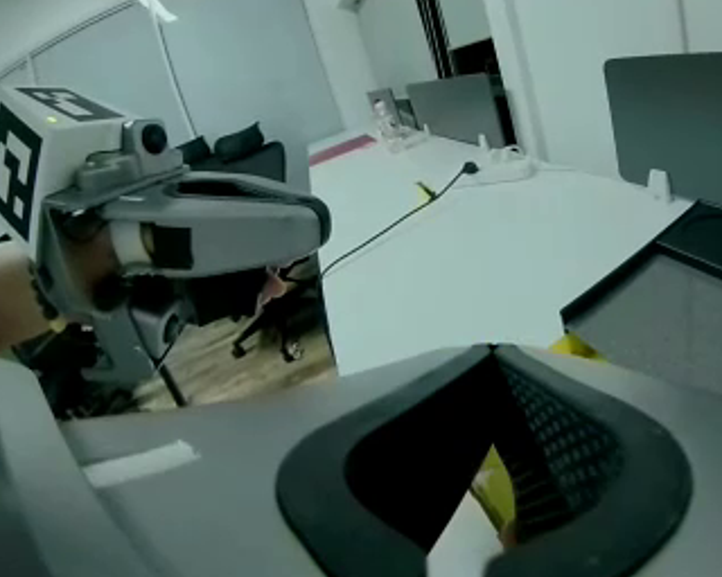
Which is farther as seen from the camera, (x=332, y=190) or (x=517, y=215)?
(x=332, y=190)

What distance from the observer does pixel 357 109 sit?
8.830ft

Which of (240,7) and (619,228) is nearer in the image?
(619,228)

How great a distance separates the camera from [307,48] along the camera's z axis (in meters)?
2.428

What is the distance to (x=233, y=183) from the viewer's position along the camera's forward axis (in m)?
0.201

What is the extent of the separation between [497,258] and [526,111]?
54.2cm

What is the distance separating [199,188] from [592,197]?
24.26 inches

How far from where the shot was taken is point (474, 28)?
1066mm

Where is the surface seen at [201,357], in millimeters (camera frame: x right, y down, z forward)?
(-1015, 460, 2333)

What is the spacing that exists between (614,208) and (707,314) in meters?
0.333

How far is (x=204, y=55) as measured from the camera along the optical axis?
7.816 ft

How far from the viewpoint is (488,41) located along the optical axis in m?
1.038

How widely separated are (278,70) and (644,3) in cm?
279.5

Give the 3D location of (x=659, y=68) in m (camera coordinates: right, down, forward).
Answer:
(0.400, -0.289, 0.275)

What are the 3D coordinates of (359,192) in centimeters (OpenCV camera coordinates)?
(-1.3, -30.2, 109.8)

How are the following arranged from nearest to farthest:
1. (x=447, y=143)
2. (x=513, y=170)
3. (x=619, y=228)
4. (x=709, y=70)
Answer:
(x=709, y=70)
(x=619, y=228)
(x=513, y=170)
(x=447, y=143)

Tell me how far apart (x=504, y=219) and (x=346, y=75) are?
256.5 cm

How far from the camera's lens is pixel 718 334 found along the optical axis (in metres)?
0.189

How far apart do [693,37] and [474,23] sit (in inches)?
41.91

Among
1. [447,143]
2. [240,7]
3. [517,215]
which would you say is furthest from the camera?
[240,7]

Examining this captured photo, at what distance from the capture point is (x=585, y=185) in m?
0.555

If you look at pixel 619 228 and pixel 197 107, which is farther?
pixel 197 107

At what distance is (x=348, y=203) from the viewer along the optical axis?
1.052 metres
